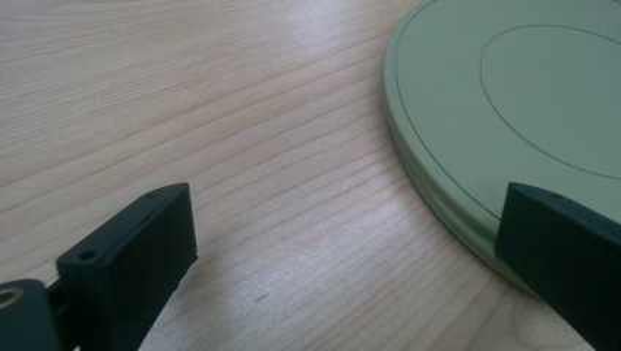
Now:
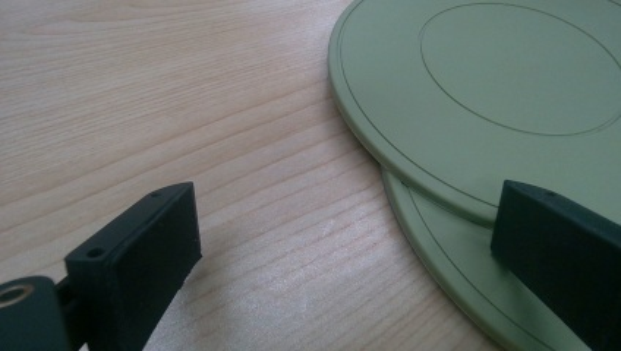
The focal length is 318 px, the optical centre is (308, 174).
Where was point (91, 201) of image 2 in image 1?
[120, 167]
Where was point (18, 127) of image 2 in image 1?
[42, 102]
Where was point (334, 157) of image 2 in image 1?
[347, 123]
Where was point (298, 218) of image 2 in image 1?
[317, 178]
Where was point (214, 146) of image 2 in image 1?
[233, 116]
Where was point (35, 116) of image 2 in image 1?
[57, 91]
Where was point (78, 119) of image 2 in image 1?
[99, 93]
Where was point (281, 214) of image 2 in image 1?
[302, 174]
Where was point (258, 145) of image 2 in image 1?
[275, 114]
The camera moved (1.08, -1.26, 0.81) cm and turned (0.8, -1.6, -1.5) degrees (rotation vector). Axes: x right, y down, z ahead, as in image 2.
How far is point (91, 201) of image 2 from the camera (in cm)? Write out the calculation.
In image 1: (120, 167)
Lens distortion: small
Without the rotation = (120, 167) rotated by (-0.8, 1.6, 1.5) degrees = (132, 167)
Parallax in x = 132 − 91 = 41 px
Pixels from centre = 132 − 308 = -176 px
Depth = (focal length × move right − pixels from centre × move ahead) ÷ parallax = (318 × 1.08 − (-176) × 0.81) ÷ 41 = (343.44 − (-142.56)) ÷ 41 = 486 ÷ 41 = 11.9 cm
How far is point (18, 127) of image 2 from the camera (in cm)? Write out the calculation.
In image 1: (42, 102)
Lens distortion: small
Without the rotation = (42, 102) rotated by (-0.8, 1.6, 1.5) degrees = (59, 102)
Parallax in x = 59 − 18 = 41 px
Pixels from centre = 59 − 308 = -249 px
Depth = (focal length × move right − pixels from centre × move ahead) ÷ parallax = (318 × 1.08 − (-249) × 0.81) ÷ 41 = (343.44 − (-201.69)) ÷ 41 = 545.13 ÷ 41 = 13.3 cm
